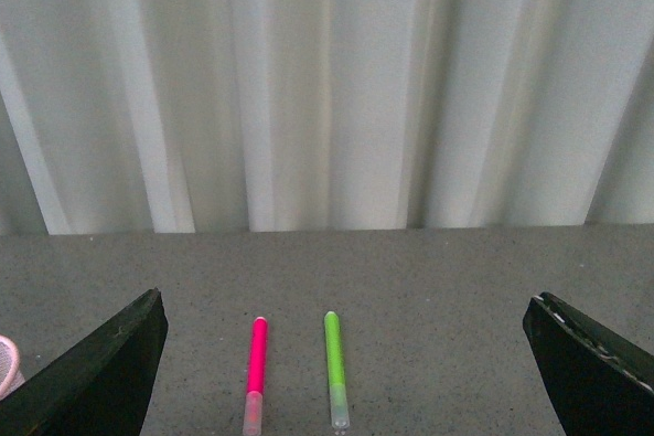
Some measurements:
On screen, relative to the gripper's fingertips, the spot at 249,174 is higher.
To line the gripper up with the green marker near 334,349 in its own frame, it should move 0.025 m to the right and 0.278 m down.
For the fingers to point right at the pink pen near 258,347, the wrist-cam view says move down.
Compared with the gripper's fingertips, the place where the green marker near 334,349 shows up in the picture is lower.
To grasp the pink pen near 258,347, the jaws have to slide left.
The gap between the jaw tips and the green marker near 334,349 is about 0.365 m.
